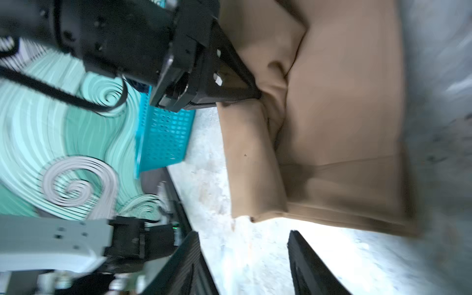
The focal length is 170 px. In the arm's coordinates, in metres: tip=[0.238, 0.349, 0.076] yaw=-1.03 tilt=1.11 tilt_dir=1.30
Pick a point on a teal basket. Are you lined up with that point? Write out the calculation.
Teal basket: at (164, 127)
Spot straight below the gripper: (312, 225)
Offset right in the picture ≈ -0.284 m
Offset up in the picture ≈ 0.149 m
Picture right, in the arm's axes = (cos(yaw), sin(yaw)) = (cos(-1.03), sin(-1.03)) = (0.515, -0.857)
Picture up, in the arm's axes = (-sin(yaw), cos(yaw)) = (0.857, 0.515)
Move = offset right × picture right + offset up × picture up = -0.284 × (0.515, -0.857) + 0.149 × (0.857, 0.515) = (-0.019, 0.320) m
Goal = tip + move = (0.238, 0.349) + (-0.019, 0.320) = (0.219, 0.669) m
Length of the move = √((-0.019)² + 0.320²) = 0.321 m
Lined up (within 0.02 m)? 0.321 ≥ 0.02, so no
